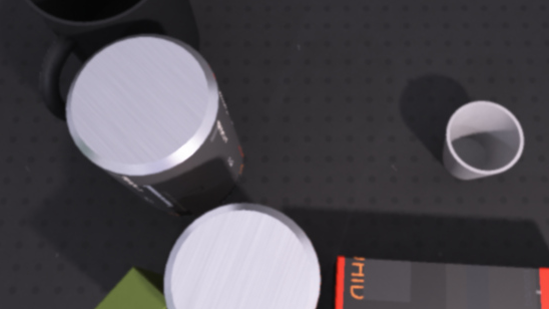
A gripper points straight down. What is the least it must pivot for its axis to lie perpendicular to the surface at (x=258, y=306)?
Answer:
around 0°
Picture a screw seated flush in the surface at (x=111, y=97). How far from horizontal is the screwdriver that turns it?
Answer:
around 90°
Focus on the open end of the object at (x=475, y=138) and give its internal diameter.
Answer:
around 42 mm
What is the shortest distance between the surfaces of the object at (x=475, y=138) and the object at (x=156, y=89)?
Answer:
around 127 mm
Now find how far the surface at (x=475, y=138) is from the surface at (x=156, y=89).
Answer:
around 214 mm
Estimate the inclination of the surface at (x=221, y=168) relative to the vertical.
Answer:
around 0°
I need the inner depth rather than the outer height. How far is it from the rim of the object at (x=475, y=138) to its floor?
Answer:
around 40 mm
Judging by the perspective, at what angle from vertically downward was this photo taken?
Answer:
around 18°
